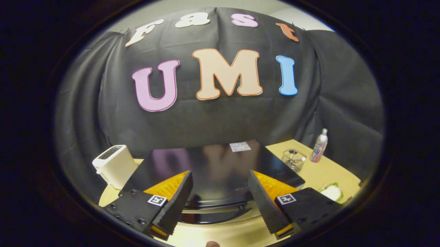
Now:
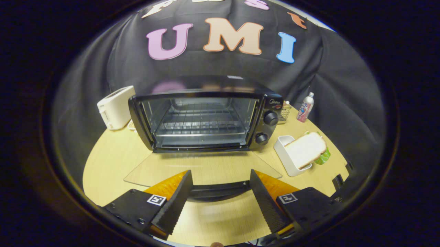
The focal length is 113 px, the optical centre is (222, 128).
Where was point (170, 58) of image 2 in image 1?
[162, 109]
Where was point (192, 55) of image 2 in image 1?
[186, 106]
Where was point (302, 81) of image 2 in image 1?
[307, 110]
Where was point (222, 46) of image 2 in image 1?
[217, 91]
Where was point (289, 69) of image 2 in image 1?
[294, 102]
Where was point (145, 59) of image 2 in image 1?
[136, 108]
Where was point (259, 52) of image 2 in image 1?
[260, 90]
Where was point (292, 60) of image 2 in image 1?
[295, 90]
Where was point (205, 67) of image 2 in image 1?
[203, 120]
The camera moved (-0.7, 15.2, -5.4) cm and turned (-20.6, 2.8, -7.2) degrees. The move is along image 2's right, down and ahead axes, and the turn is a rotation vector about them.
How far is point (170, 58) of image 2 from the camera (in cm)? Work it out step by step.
Match in image 1: (162, 109)
Lens distortion: too large to triangulate
Depth by eye ≈ 48.5 cm
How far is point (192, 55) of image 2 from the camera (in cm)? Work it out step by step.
Match in image 1: (186, 106)
Lens distortion: too large to triangulate
Depth by eye ≈ 49.8 cm
